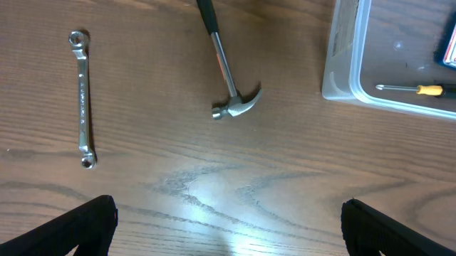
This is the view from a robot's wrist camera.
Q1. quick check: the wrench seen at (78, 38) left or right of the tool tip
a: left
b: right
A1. a

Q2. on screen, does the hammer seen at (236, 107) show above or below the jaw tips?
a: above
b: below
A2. a

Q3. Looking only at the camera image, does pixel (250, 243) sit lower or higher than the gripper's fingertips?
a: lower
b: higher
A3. a

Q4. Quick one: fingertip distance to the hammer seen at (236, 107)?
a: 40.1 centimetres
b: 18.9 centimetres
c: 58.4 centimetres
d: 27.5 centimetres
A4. b

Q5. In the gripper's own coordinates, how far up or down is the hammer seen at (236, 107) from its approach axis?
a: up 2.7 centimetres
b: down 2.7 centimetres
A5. b

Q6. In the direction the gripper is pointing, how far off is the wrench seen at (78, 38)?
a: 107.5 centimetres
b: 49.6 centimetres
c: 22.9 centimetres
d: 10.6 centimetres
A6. c

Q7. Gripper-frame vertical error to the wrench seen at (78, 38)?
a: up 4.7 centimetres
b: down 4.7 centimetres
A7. a

